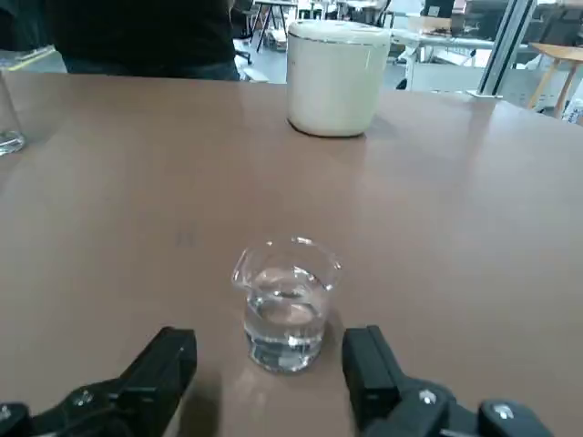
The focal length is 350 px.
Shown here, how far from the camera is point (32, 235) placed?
268 mm

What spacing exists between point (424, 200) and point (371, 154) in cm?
12.1

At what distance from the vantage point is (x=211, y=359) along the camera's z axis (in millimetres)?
193

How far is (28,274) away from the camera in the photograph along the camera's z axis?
0.768 feet

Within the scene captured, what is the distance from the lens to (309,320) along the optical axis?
18.6 cm

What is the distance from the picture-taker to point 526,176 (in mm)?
447

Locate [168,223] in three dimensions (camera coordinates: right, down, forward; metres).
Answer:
(-0.106, 0.001, 0.295)

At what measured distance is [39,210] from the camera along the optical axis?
0.296 meters

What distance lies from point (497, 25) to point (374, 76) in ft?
9.008

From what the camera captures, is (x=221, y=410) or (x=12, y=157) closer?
(x=221, y=410)

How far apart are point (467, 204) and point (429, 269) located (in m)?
0.135

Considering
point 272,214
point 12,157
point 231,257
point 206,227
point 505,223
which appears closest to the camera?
point 231,257

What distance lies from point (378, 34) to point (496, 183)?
0.231 m

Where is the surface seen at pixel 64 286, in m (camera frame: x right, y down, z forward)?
(-0.150, 0.042, 0.227)

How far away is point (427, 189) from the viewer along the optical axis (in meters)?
0.388

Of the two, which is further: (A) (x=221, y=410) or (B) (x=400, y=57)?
(B) (x=400, y=57)

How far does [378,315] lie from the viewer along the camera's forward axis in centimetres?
23.0

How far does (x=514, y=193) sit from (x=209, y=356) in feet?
1.241

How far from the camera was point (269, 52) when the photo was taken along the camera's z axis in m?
4.875

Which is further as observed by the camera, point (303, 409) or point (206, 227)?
point (206, 227)

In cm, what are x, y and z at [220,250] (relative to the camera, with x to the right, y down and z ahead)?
(-5.7, 2.2, 27.2)

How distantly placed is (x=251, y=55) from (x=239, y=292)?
15.835 feet

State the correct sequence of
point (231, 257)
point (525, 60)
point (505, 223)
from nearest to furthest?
point (231, 257) → point (505, 223) → point (525, 60)
